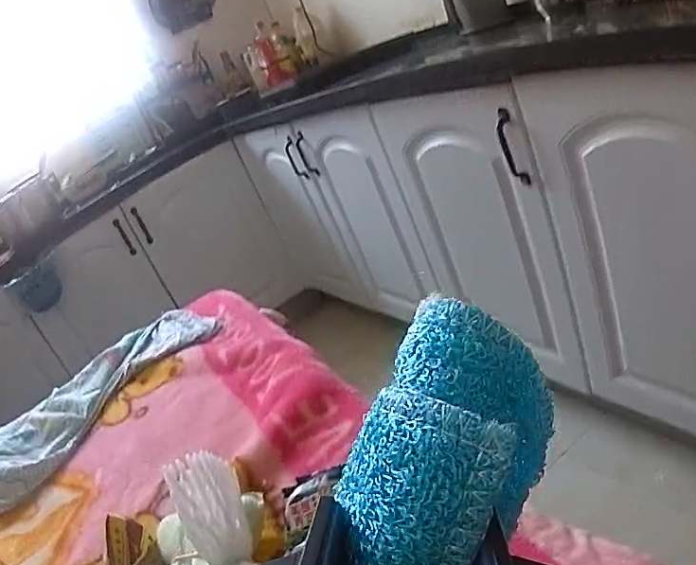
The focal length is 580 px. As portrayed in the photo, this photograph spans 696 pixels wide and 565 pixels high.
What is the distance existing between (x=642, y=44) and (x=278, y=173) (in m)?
1.258

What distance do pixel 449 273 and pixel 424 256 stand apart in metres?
0.078

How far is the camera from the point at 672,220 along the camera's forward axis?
655mm

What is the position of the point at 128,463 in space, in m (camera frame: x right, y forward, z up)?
(-0.222, 0.528, -0.171)

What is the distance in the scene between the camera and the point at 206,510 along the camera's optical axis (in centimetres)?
30.8

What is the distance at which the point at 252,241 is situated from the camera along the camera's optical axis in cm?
191.6

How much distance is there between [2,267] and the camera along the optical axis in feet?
5.064

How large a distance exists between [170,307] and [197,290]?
10.3cm

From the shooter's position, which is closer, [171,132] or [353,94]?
[353,94]

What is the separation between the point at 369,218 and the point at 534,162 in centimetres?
60.5

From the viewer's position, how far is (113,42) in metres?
2.081

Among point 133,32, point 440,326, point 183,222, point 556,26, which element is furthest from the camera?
point 133,32

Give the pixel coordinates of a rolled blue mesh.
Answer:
[420,510]

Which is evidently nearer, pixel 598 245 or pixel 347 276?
pixel 598 245

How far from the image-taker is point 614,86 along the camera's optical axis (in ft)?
2.061

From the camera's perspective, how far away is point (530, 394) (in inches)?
4.80

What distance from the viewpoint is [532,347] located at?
1.099 metres

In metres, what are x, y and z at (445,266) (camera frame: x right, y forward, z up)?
(0.202, 1.205, 0.035)
